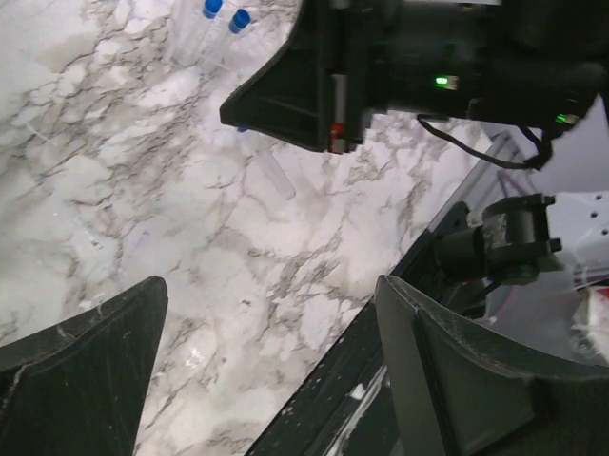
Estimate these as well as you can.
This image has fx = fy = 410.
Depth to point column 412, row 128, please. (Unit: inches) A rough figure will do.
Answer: 23 inches
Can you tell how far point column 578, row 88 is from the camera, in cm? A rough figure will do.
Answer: 18 centimetres
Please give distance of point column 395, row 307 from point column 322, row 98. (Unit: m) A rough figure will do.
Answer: 0.14 metres
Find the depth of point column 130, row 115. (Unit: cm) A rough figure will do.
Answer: 35 centimetres
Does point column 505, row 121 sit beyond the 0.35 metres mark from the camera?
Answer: No
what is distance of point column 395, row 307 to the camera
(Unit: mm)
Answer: 125 millimetres
